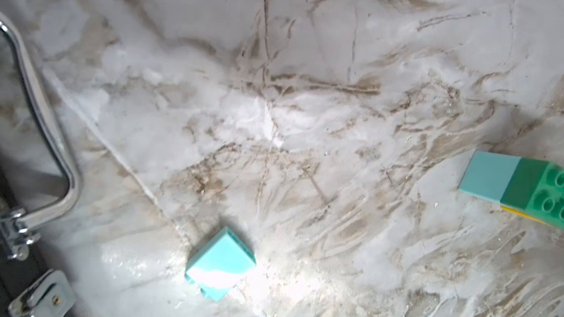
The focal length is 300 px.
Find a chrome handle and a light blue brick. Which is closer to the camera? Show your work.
Chrome handle: pixel (42, 110), depth ≈ 17.7 cm
Light blue brick: pixel (221, 261), depth ≈ 20.4 cm
Compare the depths: 17.7 < 20.4
Closer: chrome handle
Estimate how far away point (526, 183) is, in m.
0.19
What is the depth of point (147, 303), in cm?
21.7
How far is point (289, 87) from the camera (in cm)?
20.0
